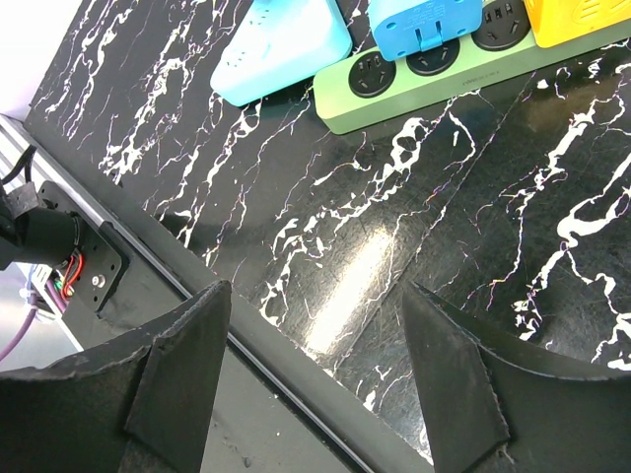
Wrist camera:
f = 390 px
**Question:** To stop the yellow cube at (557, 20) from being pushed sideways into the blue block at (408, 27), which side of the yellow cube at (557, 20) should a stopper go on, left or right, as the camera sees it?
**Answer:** left

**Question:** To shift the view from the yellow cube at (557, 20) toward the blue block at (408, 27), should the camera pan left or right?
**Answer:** left

